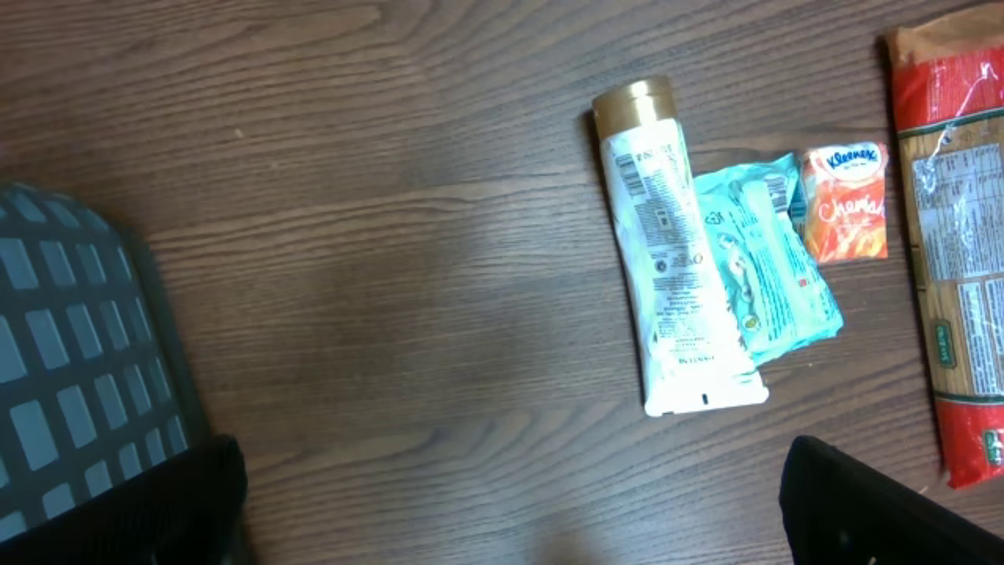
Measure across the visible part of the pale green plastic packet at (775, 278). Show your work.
Real span ≈ 12.2 cm
Edges: (742, 165), (795, 347)
Span in pixels = sqrt((795 - 742)^2 + (347 - 165)^2) = 190 px
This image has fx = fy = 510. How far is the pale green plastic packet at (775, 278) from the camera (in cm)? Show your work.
Distance = focal length * real span / span in pixels = 510 * 12.2 / 190 = 32.7 cm
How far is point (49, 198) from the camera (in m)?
0.26
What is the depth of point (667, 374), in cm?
32.6
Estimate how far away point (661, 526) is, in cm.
36.0
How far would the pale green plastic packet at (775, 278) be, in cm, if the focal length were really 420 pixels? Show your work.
Distance = focal length * real span / span in pixels = 420 * 12.2 / 190 = 27.0 cm
